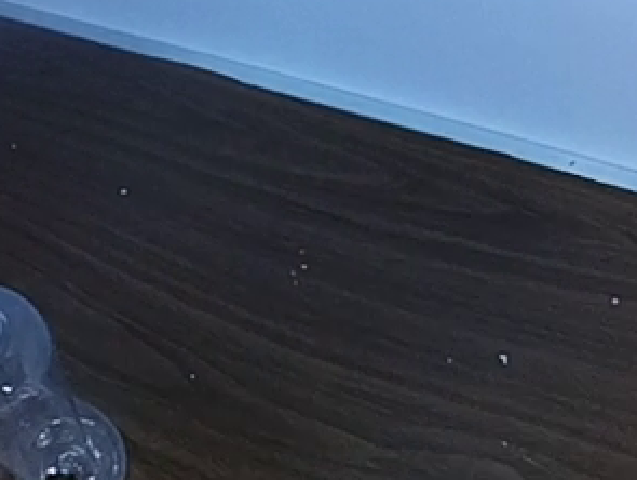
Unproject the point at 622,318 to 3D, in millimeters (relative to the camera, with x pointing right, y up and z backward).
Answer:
(189, -53, -432)

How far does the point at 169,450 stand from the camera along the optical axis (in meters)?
0.395

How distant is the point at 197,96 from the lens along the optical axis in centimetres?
56.7

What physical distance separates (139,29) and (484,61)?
31.1 cm

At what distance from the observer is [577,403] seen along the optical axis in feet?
1.313

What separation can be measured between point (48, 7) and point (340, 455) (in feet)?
1.653

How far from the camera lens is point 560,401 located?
1.318ft

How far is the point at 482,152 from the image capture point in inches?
20.48

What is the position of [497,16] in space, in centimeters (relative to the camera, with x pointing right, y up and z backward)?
(12.1, 15.0, -46.8)

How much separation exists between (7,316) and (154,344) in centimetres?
15.8

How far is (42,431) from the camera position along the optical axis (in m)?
0.287

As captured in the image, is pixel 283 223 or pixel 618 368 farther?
pixel 283 223

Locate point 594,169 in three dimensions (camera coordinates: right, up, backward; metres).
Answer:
(0.202, 0.049, -0.509)

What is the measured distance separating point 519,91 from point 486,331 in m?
0.184

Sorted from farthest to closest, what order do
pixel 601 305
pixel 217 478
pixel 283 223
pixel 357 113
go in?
pixel 357 113 → pixel 283 223 → pixel 601 305 → pixel 217 478

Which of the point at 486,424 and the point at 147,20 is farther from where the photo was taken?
the point at 147,20

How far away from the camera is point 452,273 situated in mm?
459

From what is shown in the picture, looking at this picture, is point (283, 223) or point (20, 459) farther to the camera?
point (283, 223)

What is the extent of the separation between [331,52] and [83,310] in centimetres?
26.9

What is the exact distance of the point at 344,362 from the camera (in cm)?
42.6

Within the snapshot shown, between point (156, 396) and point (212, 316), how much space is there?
62 mm

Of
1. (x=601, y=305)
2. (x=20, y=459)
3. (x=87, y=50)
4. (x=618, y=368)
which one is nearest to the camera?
(x=20, y=459)

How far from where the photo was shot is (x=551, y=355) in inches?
16.55
